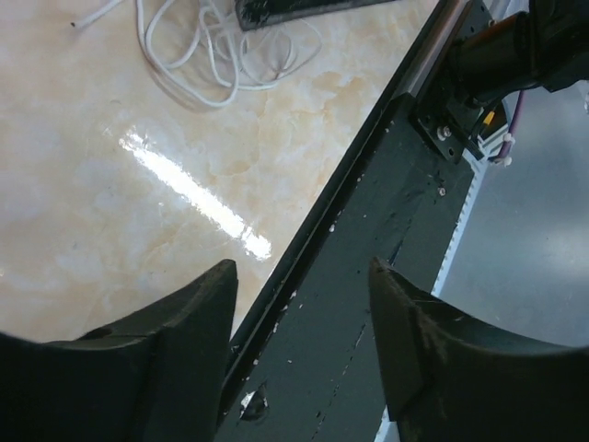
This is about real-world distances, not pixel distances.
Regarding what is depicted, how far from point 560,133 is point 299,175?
451 mm

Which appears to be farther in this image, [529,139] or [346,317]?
[529,139]

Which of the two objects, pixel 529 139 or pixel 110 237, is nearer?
pixel 110 237

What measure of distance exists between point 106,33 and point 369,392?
27.0cm

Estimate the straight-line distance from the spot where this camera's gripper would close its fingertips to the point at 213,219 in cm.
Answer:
7.6

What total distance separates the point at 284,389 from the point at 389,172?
178 millimetres

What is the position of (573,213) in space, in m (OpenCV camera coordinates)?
(0.381, -0.012, 0.493)

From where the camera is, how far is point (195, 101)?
0.662 feet

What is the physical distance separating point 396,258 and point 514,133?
0.810 feet

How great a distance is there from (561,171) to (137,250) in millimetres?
539

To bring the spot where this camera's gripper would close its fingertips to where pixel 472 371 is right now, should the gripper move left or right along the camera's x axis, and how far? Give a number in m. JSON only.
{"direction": "right", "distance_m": 0.026}

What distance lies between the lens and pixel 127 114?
181 millimetres

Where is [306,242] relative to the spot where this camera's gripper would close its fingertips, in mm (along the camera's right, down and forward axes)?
(4, -5, 92)

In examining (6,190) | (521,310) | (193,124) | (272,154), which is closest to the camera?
(6,190)

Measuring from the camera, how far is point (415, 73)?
320mm

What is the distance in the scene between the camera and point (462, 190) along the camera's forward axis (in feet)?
1.107

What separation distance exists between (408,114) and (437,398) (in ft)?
0.910

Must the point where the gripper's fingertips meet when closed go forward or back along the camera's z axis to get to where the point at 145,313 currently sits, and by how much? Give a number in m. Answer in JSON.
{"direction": "back", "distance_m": 0.060}

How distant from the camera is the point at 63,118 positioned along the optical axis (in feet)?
0.539

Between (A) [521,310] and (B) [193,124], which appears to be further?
(A) [521,310]

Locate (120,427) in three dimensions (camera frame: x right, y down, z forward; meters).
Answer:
(-0.031, 0.035, 0.061)

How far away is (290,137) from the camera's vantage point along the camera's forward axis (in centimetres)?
23.8

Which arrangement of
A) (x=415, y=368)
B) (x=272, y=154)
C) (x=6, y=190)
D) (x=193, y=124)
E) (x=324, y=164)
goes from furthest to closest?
(x=324, y=164) → (x=272, y=154) → (x=193, y=124) → (x=6, y=190) → (x=415, y=368)

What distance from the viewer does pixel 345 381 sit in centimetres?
24.1

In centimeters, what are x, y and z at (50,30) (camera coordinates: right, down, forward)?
(-11.5, -8.8, 16.4)

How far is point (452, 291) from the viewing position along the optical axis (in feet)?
1.053

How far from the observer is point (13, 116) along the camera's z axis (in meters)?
0.154
